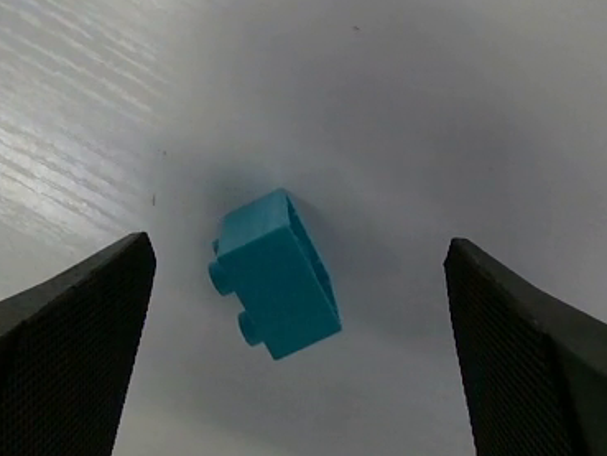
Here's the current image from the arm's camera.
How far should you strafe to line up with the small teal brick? 5 mm to the left
